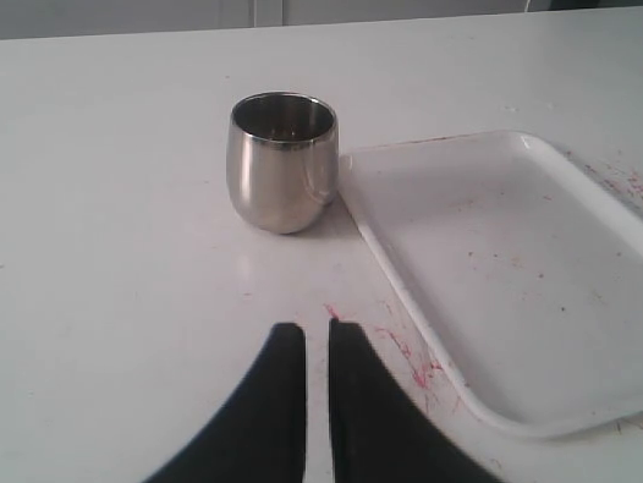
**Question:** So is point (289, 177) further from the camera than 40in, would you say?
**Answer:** no

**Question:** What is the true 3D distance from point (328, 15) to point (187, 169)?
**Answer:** approximately 606mm

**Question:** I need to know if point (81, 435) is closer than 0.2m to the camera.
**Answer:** no

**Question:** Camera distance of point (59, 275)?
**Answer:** approximately 412mm

